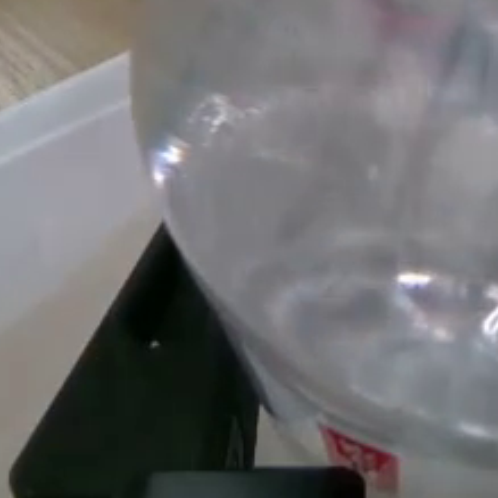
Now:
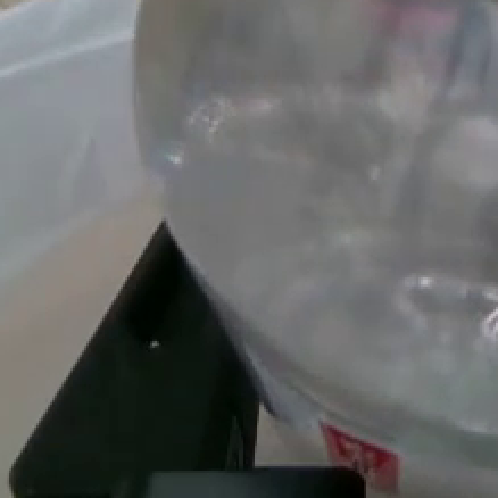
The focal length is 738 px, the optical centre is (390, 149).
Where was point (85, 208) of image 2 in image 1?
[119, 197]
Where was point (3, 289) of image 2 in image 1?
[60, 260]
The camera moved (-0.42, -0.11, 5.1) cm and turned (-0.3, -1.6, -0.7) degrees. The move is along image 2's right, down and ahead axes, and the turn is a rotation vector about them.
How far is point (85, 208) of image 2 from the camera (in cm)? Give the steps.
Same point in image 1: (119, 197)
Lens distortion: small
Corrected for the turn = (119, 197) rotated by (0.3, 1.6, 0.7) degrees = (142, 190)
Shift in x = 142 − 85 = 57 px
Pixels from centre = 142 − 390 = -248 px
Depth = (focal length × move right − pixels from centre × move ahead) / shift = (738 × (-0.42) − (-248) × 5.1) / 57 = (-309.96 − (-1264.8)) / 57 = 954.84 / 57 = 16.8 cm
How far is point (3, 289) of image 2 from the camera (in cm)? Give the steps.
Same point in image 1: (60, 260)
Lens distortion: small
Corrected for the turn = (60, 260) rotated by (0.3, 1.6, 0.7) degrees = (83, 251)
Shift in x = 83 − 3 = 80 px
Pixels from centre = 83 − 390 = -307 px
Depth = (focal length × move right − pixels from centre × move ahead) / shift = (738 × (-0.42) − (-307) × 5.1) / 80 = (-309.96 − (-1565.7)) / 80 = 1255.74 / 80 = 15.7 cm
